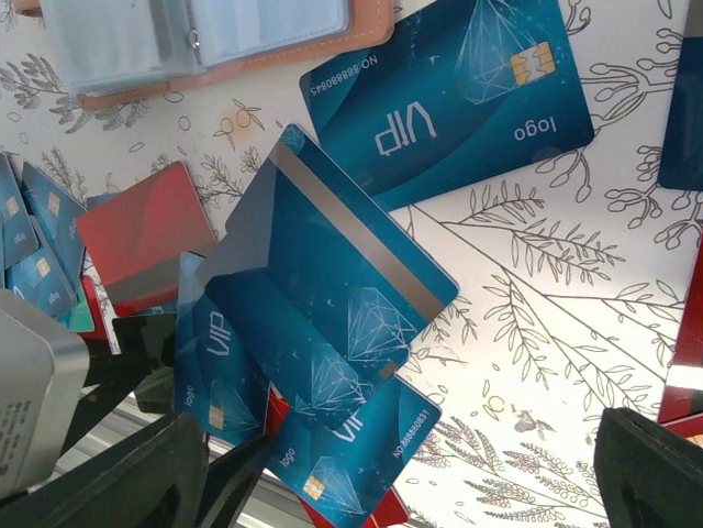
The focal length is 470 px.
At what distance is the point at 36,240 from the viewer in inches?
10.58

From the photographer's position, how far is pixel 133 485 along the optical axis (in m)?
0.076

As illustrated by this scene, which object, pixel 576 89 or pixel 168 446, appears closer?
pixel 168 446

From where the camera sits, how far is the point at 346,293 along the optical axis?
176 mm

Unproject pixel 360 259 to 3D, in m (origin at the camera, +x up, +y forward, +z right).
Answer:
(0.002, 0.170, 0.004)

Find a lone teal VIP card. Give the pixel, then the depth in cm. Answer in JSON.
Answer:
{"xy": [444, 94], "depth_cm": 14.1}

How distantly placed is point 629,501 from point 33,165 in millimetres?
295

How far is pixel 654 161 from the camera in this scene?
11.8cm

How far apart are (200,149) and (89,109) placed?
0.068 m

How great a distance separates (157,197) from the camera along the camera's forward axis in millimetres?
216

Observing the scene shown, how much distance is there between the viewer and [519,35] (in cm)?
12.7

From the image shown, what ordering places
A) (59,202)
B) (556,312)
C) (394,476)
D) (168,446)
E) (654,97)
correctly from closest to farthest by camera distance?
(168,446) < (654,97) < (556,312) < (394,476) < (59,202)

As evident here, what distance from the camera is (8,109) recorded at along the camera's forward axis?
258 mm

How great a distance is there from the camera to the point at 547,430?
15.2 centimetres

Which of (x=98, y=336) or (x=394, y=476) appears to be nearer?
(x=394, y=476)

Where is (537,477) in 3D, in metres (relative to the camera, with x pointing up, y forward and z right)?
(-0.075, 0.158, 0.065)

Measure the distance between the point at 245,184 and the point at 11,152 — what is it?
0.161m

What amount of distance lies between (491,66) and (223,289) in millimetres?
138
